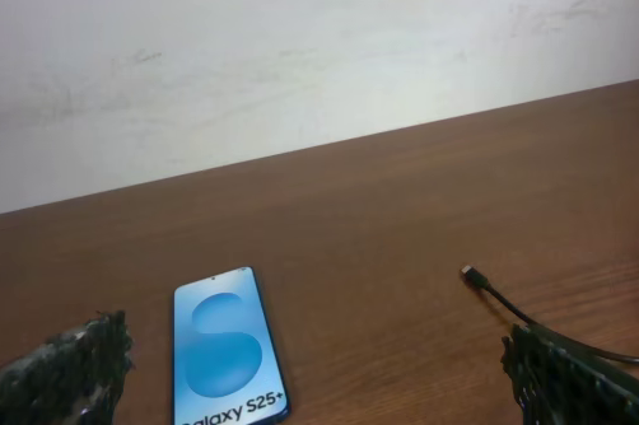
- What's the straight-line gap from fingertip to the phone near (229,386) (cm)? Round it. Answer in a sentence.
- The distance separating the phone from the fingertips is 22 centimetres.
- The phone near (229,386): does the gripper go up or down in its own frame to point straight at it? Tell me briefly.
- You'd move down.
